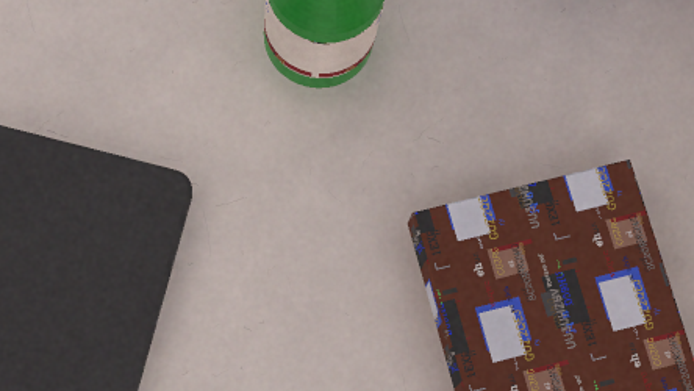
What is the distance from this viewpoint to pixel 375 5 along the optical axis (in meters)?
0.700

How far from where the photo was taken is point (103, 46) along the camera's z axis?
2.515 ft

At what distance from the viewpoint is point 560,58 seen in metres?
0.780

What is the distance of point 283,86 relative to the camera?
76.8 cm

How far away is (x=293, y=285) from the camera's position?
74.5 centimetres

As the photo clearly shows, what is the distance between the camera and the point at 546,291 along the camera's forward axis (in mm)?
730

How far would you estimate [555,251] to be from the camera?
0.734m

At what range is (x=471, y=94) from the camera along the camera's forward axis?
77.3 centimetres

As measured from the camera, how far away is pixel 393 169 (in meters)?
0.762
